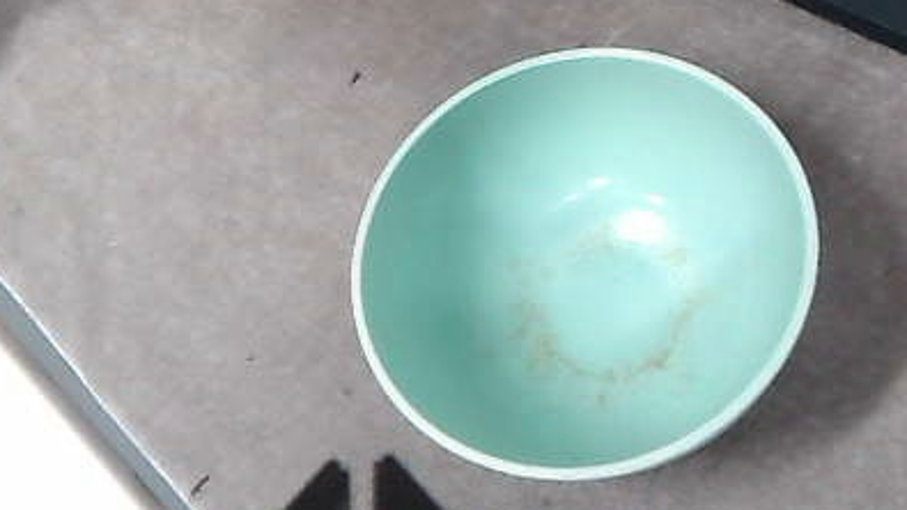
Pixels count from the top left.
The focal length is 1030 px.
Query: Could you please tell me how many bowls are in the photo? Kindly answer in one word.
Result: One
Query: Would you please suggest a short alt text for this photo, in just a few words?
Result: Stained mint-green bowl on a grey surface
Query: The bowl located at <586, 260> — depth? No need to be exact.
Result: 32 cm
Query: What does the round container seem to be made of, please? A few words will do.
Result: Smooth, glossy material, possibly plastic
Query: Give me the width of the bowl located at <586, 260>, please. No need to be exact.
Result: 12 cm
